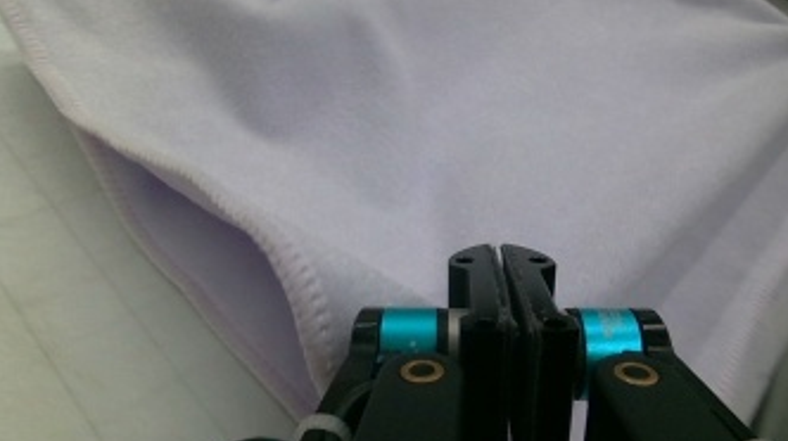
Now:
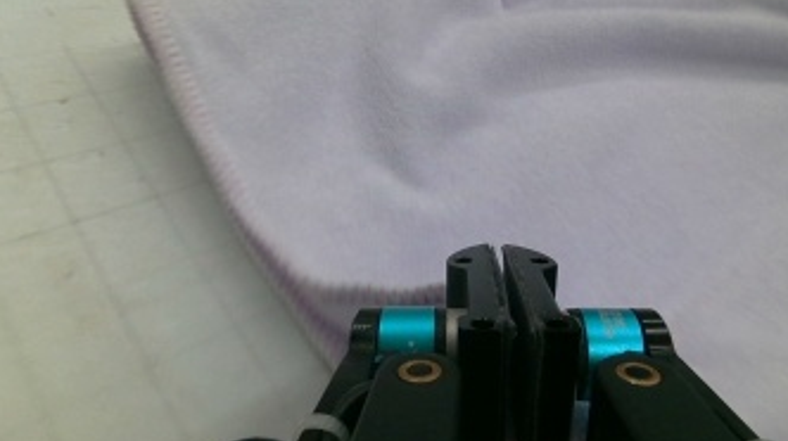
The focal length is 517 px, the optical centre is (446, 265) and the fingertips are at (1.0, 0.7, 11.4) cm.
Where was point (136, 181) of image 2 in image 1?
[31, 194]
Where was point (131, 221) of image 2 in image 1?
[27, 230]
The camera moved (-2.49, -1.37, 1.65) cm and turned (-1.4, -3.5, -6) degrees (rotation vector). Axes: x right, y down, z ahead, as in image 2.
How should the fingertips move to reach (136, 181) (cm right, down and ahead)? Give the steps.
Match in image 1: (31, 194)
Lens distortion: small
Without the rotation = (31, 194) rotated by (1.4, 3.5, 6) degrees = (89, 145)
Disparity in x = 89 − 136 = -47 px
Pixels from centre = 89 − 446 = -357 px
Depth = (focal length × move right − pixels from centre × move ahead) / disparity = (517 × (-2.49) − (-357) × 1.65) / (-47) = (-1287.33 − (-589.05)) / (-47) = -698.28 / (-47) = 14.9 cm
Right of the camera = (x − centre x) × depth / focal length = (136 − 446) × 14.9 / 517 = -8.9 cm
Down from the camera = (y − centre y) × depth / focal length = (181 − 265) × 14.9 / 517 = -2.4 cm
From the fingertips = (right, down, depth) − fingertips = (-8.9, -2.4, 14.9) − (1.0, 0.7, 11.4) = (-9.9, -3.1, 3.5) cm
If I closed now, would that point be between the fingertips? no
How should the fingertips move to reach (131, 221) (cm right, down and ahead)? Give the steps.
Match in image 1: (27, 230)
Lens distortion: small
Without the rotation = (27, 230) rotated by (1.4, 3.5, 6) degrees = (82, 179)
Disparity in x = 82 − 131 = -49 px
Pixels from centre = 82 − 446 = -364 px
Depth = (focal length × move right − pixels from centre × move ahead) / disparity = (517 × (-2.49) − (-364) × 1.65) / (-49) = (-1287.33 − (-600.6)) / (-49) = -686.73 / (-49) = 14.0 cm
Right of the camera = (x − centre x) × depth / focal length = (131 − 446) × 14.0 / 517 = -8.5 cm
Down from the camera = (y − centre y) × depth / focal length = (221 − 265) × 14.0 / 517 = -1.2 cm
From the fingertips = (right, down, depth) − fingertips = (-8.5, -1.2, 14.0) − (1.0, 0.7, 11.4) = (-9.5, -1.9, 2.6) cm
If I closed now, would that point be between the fingertips? no
